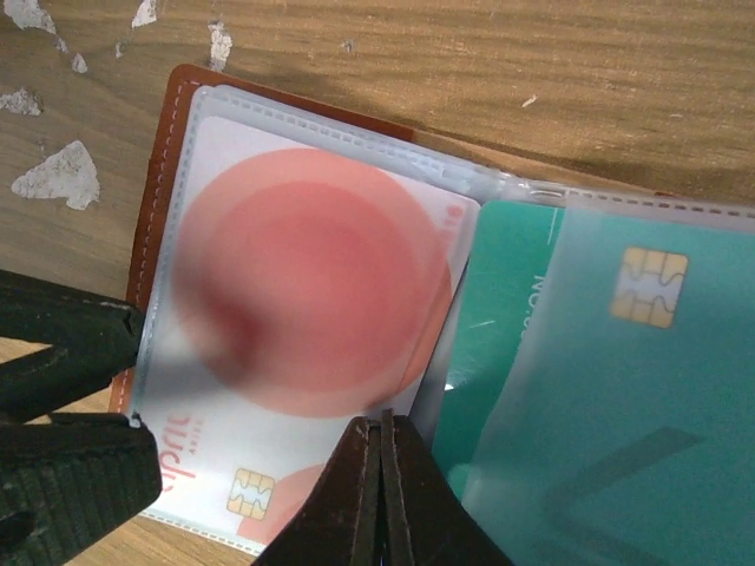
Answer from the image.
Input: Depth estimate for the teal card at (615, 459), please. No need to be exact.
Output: 7 cm.
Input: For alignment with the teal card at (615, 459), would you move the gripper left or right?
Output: Right.
